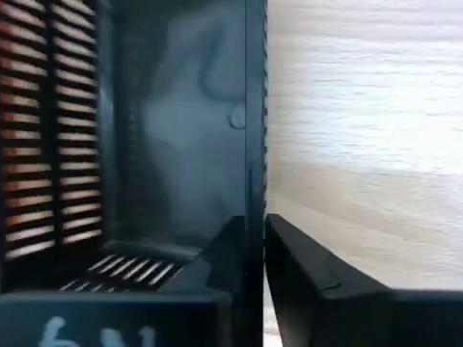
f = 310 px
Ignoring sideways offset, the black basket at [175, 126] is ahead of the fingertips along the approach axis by 6.3 cm.
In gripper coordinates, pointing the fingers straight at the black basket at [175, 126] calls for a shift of 3.4 cm to the left and 2.3 cm up.
